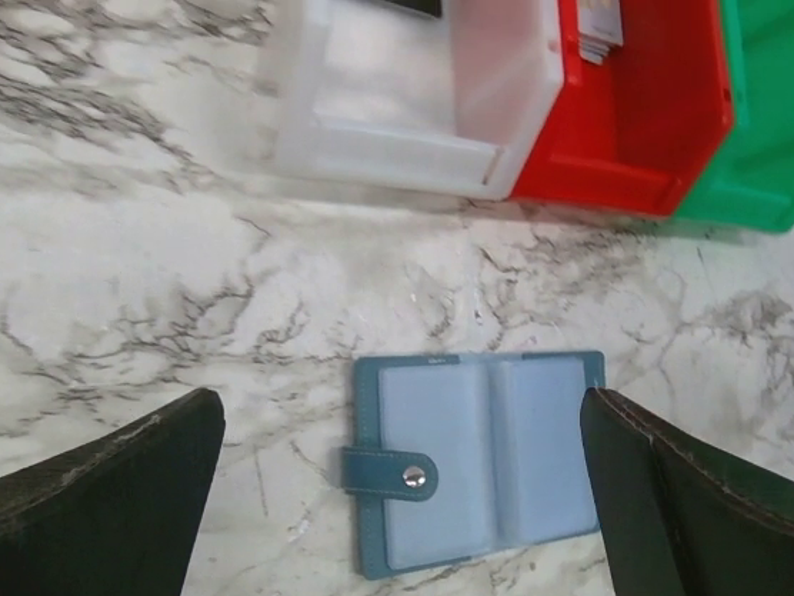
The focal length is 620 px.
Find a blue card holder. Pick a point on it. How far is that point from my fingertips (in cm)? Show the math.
Where the fingertips would meet: pixel (404, 403), depth ≈ 14.9 cm
Blue card holder: pixel (464, 466), depth ≈ 31.1 cm
Forward = object depth − fingertip depth = 31.1 − 14.9 = 16.2 cm
Right of the fingertips ≈ 2.2 cm
Down from the fingertips ≈ 5.3 cm
Total distance = √(forward² + right² + down²) = √(16.2² + 2.2² + 5.3²) = 17.2 cm
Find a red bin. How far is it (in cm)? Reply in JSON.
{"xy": [640, 120], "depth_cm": 38.4}
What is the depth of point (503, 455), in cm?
32.3
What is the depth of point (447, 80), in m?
0.342
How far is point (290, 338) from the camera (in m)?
0.286
